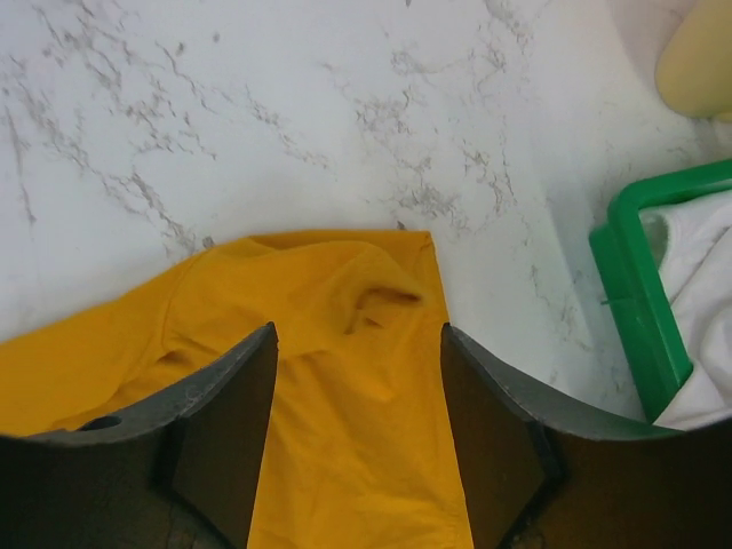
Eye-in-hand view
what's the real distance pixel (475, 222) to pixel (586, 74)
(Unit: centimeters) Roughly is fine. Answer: 14
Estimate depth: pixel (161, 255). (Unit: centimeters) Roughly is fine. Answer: 29
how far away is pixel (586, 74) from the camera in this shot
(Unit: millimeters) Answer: 320
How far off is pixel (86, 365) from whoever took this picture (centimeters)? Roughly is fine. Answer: 27
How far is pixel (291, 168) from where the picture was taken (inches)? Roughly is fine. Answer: 12
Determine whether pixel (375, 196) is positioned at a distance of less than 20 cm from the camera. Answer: no
